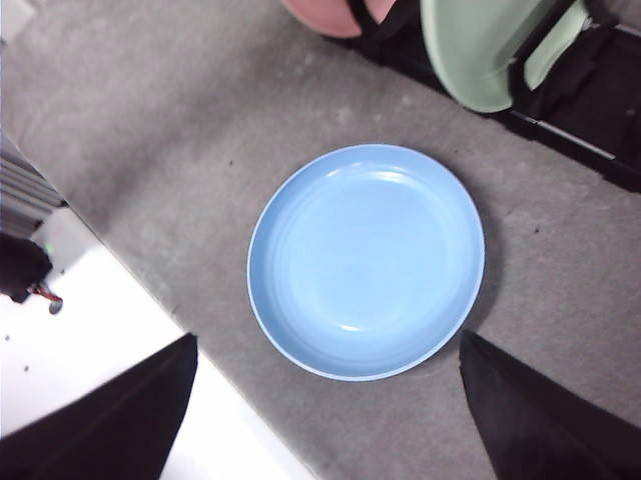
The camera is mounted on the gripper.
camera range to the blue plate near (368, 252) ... 15.2 inches
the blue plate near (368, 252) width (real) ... 7.7 inches
